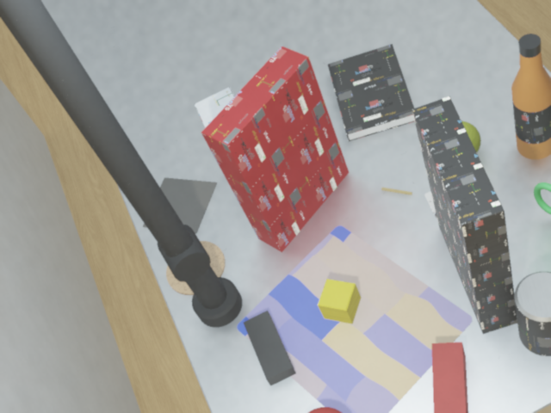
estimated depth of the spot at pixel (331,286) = 4 ft
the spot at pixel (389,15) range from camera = 5 ft
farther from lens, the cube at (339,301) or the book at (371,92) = The book
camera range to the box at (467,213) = 3 ft
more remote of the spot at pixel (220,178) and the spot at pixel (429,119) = The spot at pixel (220,178)
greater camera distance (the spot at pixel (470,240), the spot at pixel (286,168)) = The spot at pixel (286,168)
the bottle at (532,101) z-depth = 4 ft
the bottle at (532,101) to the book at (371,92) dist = 1 ft
